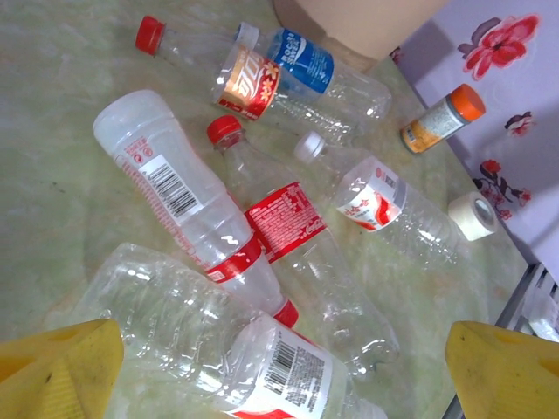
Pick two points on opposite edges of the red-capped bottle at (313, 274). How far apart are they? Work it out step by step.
Actual size ≈ 23.5 cm
Edges: (215, 121), (373, 368)
Size in pixels = sqrt((373 - 215)^2 + (368 - 121)^2) = 293 px
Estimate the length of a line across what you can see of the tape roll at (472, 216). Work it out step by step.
Actual size ≈ 6.8 cm
Edges: (460, 195), (485, 236)
Size in pixels = sqrt((485 - 460)^2 + (236 - 195)^2) = 48 px
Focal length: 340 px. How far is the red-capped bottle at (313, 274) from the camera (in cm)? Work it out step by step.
Depth = focal length * actual size / size in pixels = 340 * 23.5 / 293 = 27.3 cm
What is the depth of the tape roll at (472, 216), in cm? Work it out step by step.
Depth = focal length * actual size / size in pixels = 340 * 6.8 / 48 = 48.2 cm
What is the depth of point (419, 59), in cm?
66.9
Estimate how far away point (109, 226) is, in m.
0.248
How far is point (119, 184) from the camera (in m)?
0.265
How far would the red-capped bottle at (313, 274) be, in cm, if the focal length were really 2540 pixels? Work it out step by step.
Depth = focal length * actual size / size in pixels = 2540 * 23.5 / 293 = 203.7 cm
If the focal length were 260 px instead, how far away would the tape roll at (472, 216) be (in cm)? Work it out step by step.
Depth = focal length * actual size / size in pixels = 260 * 6.8 / 48 = 36.8 cm
